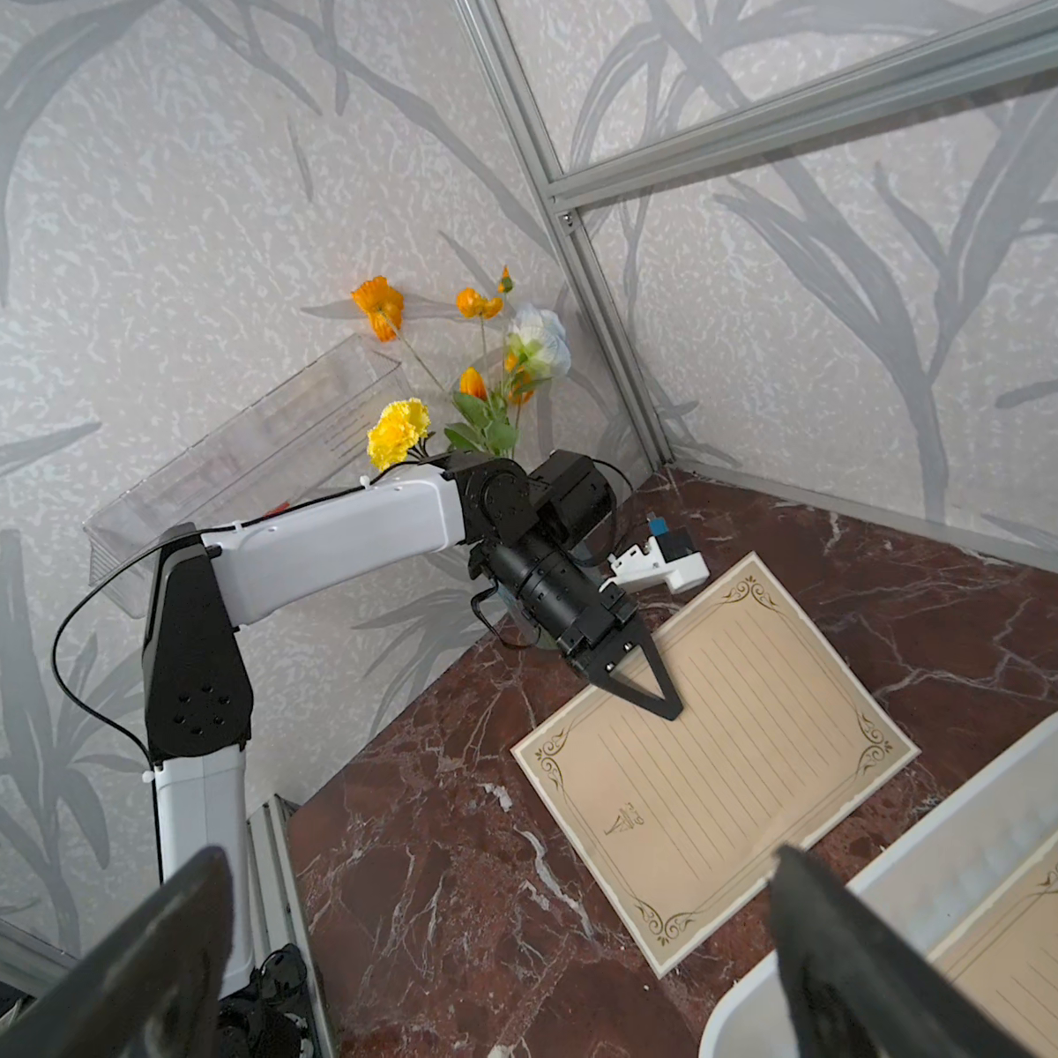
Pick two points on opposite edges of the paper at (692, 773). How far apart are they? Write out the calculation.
Real size ≈ 24.8 cm
Edge pixels: (586, 862), (836, 655)
Apparent size = √((836 - 586)² + (862 - 655)²) = 325 px
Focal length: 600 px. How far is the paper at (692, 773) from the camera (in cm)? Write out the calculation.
Distance = focal length · real size / apparent size = 600 · 24.8 / 325 = 45.8 cm
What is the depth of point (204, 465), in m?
0.659
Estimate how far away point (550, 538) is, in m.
0.519
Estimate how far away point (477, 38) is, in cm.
66.4
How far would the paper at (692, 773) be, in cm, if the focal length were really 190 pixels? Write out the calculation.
Distance = focal length · real size / apparent size = 190 · 24.8 / 325 = 14.5 cm
